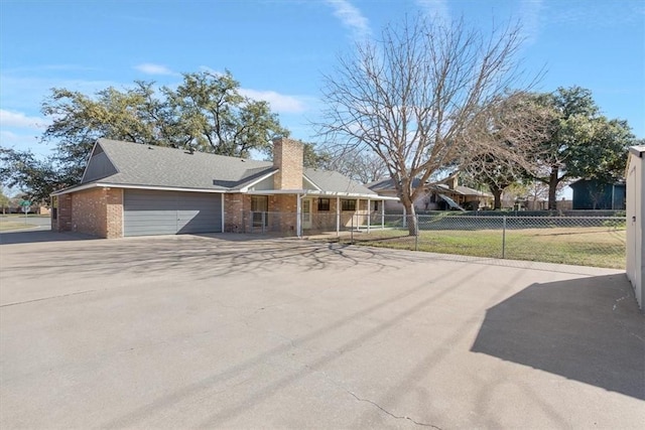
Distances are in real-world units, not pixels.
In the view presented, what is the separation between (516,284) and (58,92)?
102 ft

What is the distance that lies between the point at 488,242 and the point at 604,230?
9.63 meters

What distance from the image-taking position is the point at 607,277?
7426 mm

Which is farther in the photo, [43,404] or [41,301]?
[41,301]

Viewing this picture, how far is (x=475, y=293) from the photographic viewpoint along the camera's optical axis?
6.14 meters

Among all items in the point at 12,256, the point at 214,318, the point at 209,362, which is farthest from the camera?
the point at 12,256

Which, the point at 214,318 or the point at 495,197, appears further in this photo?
the point at 495,197

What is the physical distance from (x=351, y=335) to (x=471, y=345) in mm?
1342

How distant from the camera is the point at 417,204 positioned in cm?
3678

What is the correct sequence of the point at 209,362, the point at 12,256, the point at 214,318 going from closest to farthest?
the point at 209,362 → the point at 214,318 → the point at 12,256

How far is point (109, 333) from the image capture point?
4102mm

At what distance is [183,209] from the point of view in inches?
698

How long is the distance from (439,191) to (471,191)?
27.8 ft

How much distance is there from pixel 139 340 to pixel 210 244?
9.88m

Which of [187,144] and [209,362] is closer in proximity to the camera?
[209,362]

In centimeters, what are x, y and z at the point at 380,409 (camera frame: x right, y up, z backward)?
(44, -147, -258)

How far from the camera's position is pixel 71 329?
13.9 ft

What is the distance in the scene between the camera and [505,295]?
19.8 ft

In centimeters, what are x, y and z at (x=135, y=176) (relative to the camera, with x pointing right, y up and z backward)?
(-879, 180, -1605)

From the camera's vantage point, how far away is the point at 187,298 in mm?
5691

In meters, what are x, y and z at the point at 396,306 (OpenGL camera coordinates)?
(1.14, -1.42, -5.27)

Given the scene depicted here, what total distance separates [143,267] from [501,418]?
825 centimetres

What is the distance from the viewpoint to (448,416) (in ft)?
8.21
